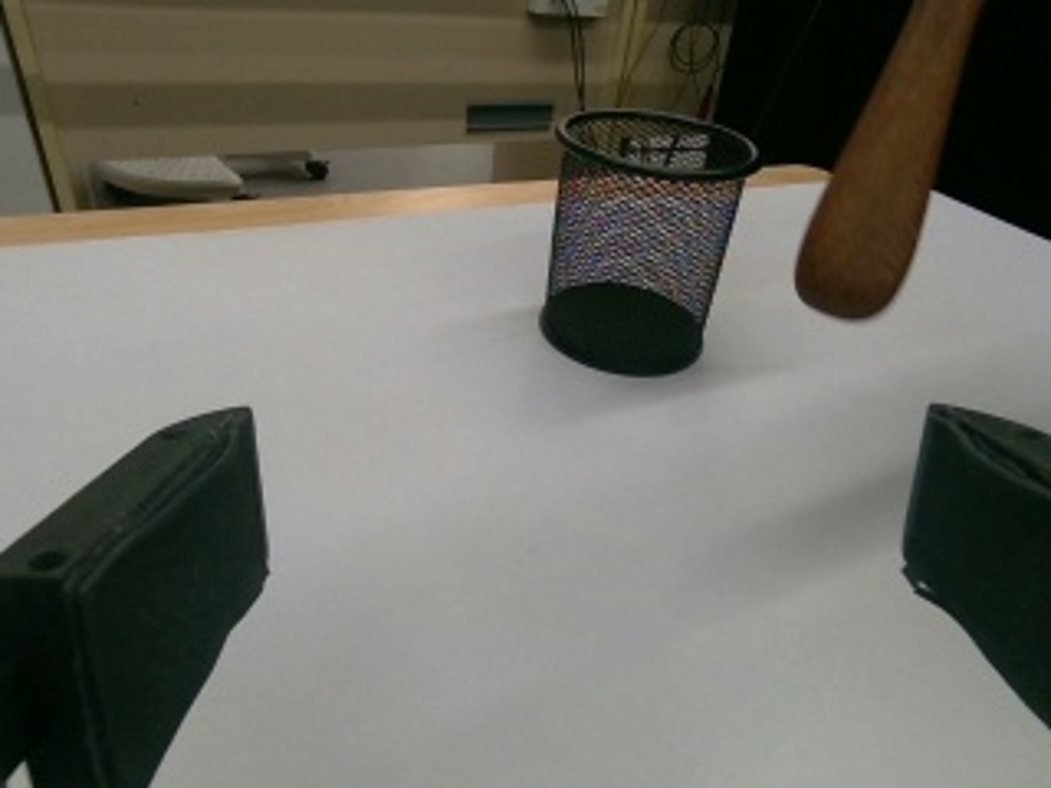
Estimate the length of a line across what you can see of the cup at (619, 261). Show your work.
Real size ≈ 12.5 cm
Edges: (587, 366), (667, 113)
Size in pixels = sqrt((667 - 587)^2 + (366 - 113)^2) = 265 px
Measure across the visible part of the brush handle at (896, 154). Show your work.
Real size ≈ 2.6 cm
Edges: (847, 138), (934, 167)
Size in pixels = sqrt((934 - 847)^2 + (167 - 138)^2) = 92 px
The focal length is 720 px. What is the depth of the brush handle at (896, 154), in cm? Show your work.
Distance = focal length * real size / size in pixels = 720 * 2.6 / 92 = 20.3 cm
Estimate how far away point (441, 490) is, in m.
0.259
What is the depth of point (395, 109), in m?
1.455
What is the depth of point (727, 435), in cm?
30.2
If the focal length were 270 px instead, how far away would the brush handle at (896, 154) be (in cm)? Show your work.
Distance = focal length * real size / size in pixels = 270 * 2.6 / 92 = 7.6 cm
